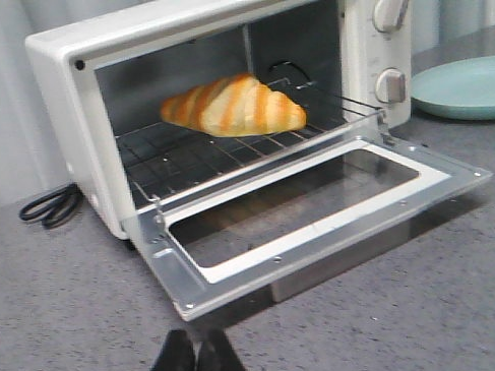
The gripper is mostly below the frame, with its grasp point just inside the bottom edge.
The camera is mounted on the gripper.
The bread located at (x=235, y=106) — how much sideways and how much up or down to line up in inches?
1.7 to the right, 0.4 up
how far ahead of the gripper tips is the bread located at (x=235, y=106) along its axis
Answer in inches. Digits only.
15.4
